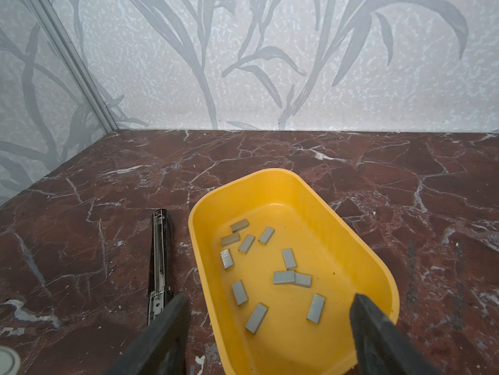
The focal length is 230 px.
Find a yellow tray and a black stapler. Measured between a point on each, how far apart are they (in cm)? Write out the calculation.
Yellow tray: pixel (198, 251), depth ≈ 25.9 cm
Black stapler: pixel (161, 254), depth ≈ 31.4 cm
Offset in the image plane ≈ 7.1 cm
Depth offset = 31.4 - 25.9 = 5.5 cm
Straight-line distance = sqrt(offset in the image plane^2 + depth offset^2) = sqrt(7.1^2 + 5.5^2) = 9.0 cm
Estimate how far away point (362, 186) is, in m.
0.395
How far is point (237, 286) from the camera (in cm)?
28.2
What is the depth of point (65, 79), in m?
0.659
